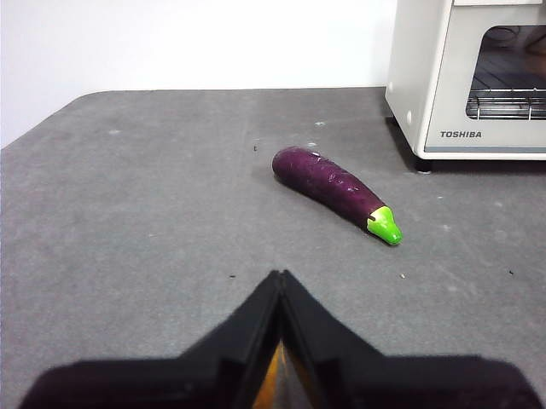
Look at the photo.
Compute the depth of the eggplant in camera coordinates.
382 millimetres
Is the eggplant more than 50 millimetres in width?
no
